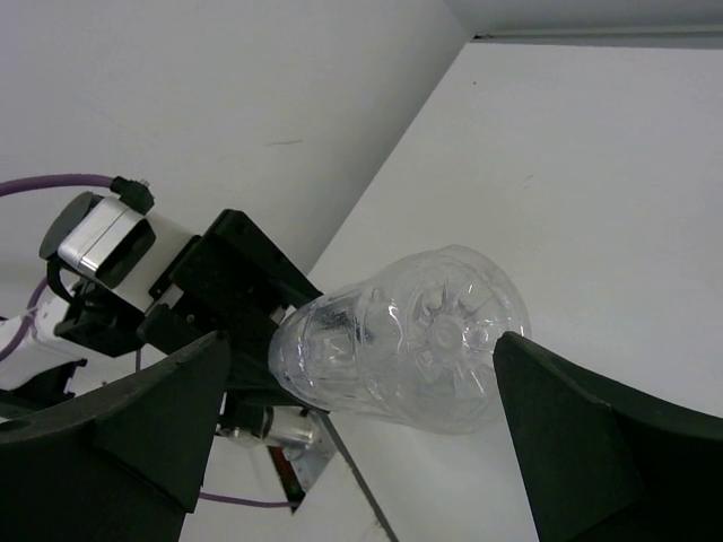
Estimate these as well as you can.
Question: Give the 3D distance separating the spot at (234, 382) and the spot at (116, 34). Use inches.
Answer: 27.4in

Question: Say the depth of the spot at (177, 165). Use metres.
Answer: 0.830m

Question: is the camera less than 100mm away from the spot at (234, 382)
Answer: no

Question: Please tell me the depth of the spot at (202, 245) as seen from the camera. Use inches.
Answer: 11.1in

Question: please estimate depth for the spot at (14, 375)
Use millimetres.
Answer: 465mm

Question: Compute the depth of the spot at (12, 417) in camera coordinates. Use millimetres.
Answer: 507mm

